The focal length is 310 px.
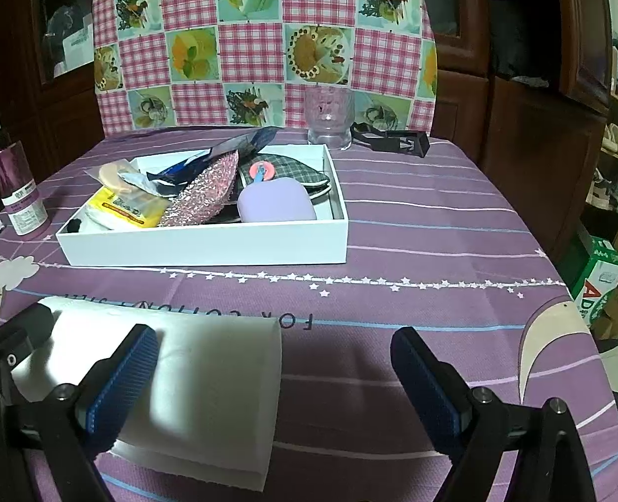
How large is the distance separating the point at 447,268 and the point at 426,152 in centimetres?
29.7

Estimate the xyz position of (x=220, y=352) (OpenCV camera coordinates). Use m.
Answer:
(-0.033, 0.039, 0.108)

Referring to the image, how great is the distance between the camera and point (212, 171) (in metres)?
0.247

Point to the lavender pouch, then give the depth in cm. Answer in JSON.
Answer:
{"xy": [276, 205], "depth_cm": 25.1}

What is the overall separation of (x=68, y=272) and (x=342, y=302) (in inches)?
10.22

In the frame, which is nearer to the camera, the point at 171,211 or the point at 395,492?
the point at 395,492

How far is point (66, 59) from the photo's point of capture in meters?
0.525

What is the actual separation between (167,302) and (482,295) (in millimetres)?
245

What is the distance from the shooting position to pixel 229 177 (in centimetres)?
23.4

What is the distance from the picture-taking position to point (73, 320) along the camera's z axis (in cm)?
11.0

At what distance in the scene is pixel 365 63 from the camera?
46.7cm

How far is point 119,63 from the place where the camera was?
48.8 centimetres

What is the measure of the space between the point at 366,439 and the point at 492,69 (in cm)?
64.9

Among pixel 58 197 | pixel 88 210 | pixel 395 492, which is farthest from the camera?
pixel 58 197

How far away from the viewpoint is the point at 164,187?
0.293 metres

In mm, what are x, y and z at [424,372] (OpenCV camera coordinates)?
(37, 37, 84)

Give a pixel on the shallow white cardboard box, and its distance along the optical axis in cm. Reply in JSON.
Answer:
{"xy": [202, 249], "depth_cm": 23.0}

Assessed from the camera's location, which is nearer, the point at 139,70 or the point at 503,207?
the point at 503,207

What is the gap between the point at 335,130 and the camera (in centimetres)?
44.4
